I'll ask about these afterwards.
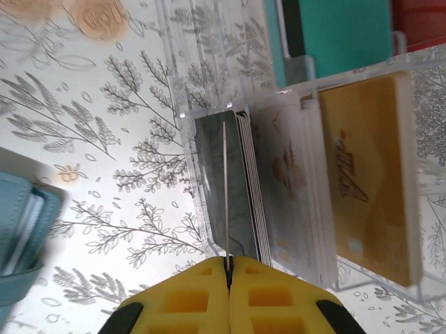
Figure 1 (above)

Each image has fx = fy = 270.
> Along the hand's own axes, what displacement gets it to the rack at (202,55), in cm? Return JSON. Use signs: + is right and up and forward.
{"right_cm": -1, "up_cm": 6, "forward_cm": 12}
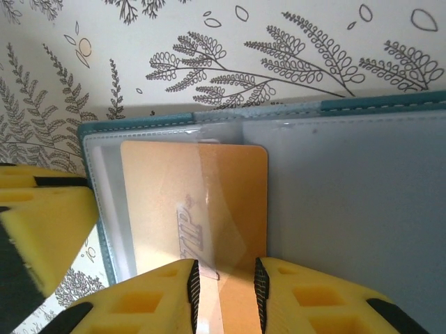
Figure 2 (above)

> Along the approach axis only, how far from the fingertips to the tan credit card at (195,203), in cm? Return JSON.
{"estimate_cm": 1}
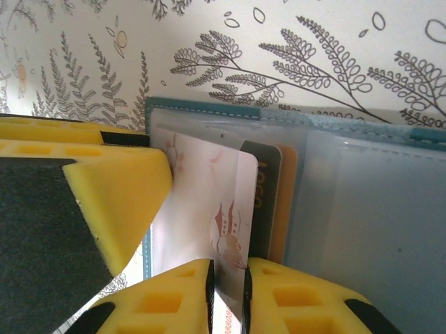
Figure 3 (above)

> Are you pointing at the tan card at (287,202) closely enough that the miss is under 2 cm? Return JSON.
{"estimate": false}
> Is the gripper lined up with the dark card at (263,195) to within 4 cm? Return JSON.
{"estimate": true}
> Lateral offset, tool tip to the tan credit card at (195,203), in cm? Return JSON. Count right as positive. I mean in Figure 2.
{"right_cm": -1}
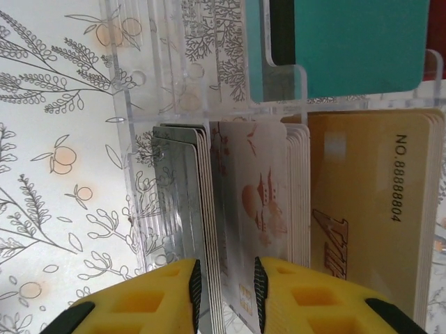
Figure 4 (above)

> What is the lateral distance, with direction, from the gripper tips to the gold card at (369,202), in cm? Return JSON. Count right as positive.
{"right_cm": 4}
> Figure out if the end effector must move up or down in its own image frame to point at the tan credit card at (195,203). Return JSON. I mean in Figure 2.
{"estimate": "up"}
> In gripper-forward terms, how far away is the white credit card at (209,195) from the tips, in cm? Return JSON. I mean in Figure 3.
{"estimate_cm": 1}
